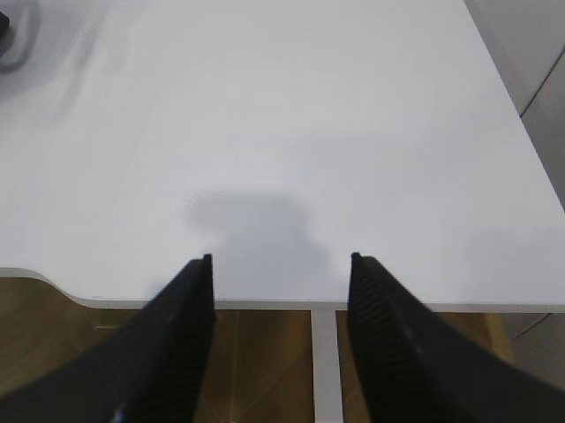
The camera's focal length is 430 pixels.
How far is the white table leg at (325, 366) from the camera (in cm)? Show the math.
True size ≈ 6.0 cm
Edges: (313, 367), (339, 365)
Apparent size = √((339 - 313)² + (367 - 365)²) = 26 px
Depth = focal length × true size / apparent size = 430 × 6.0 / 26 = 99.2 cm
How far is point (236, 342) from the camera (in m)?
1.068
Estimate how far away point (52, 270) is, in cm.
33.0
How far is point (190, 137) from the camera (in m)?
0.417
